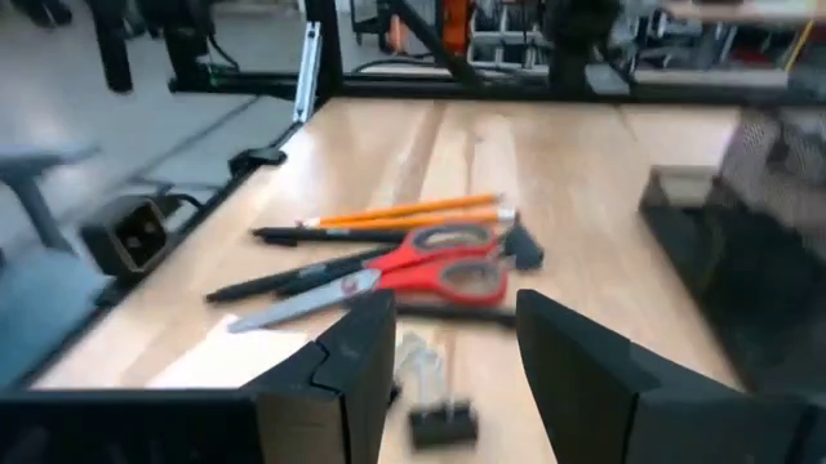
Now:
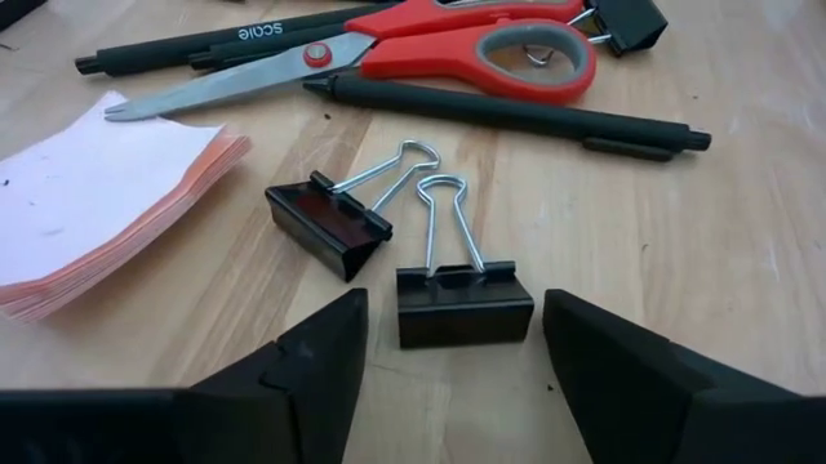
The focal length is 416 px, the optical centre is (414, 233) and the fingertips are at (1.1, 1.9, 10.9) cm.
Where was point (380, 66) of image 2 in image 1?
[385, 288]
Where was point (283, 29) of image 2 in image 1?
[326, 267]
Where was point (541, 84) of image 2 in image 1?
[477, 294]
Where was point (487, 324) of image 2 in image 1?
[458, 437]
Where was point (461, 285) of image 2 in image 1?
[442, 418]
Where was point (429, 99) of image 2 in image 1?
[416, 307]
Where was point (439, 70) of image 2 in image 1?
[421, 288]
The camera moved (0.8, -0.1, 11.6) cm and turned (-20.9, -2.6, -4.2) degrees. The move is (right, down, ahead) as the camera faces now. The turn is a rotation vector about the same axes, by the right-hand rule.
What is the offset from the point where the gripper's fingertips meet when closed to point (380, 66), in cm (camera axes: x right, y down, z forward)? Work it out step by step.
Match in image 1: (385, 288)
Lens distortion: small
Corrected for the turn = (385, 288) rotated by (20.9, 2.6, 4.2) degrees = (405, 133)
Shift in y = 133 − 66 = 67 px
Pixels from centre = 133 − 233 = -100 px
Depth = (focal length × move down − pixels from centre × move ahead) / shift = (416 × (-0.1) − (-100) × 11.6) / 67 = (-41.6 − (-1160)) / 67 = 1118.4 / 67 = 16.7 cm
Right of the camera = (x − centre x) × depth / focal length = (380 − 414) × 16.7 / 416 = -1.4 cm
Down from the camera = (y − centre y) × depth / focal length = (66 − 233) × 16.7 / 416 = -6.7 cm
Offset = (right, down, depth) − fingertips = (-1.4, -6.7, 16.7) − (1.1, 1.9, 10.9) = (-2.5, -8.6, 5.8) cm
Would closing now pinch that exact spot? no
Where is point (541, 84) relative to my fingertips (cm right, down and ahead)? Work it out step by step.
Match in image 1: (477, 294)
Lens distortion: small
Corrected for the turn = (477, 294) rotated by (20.9, 2.6, 4.2) degrees = (498, 146)
Shift in y = 146 − 84 = 62 px
Pixels from centre = 146 − 233 = -87 px
Depth = (focal length × move down − pixels from centre × move ahead) / shift = (416 × (-0.1) − (-87) × 11.6) / 62 = (-41.6 − (-1009.2)) / 62 = 967.6 / 62 = 15.6 cm
Right of the camera = (x − centre x) × depth / focal length = (541 − 414) × 15.6 / 416 = 4.8 cm
Down from the camera = (y − centre y) × depth / focal length = (84 − 233) × 15.6 / 416 = -5.6 cm
Offset = (right, down, depth) − fingertips = (4.8, -5.6, 15.6) − (1.1, 1.9, 10.9) = (3.7, -7.5, 4.7) cm
Would closing now pinch that exact spot? no
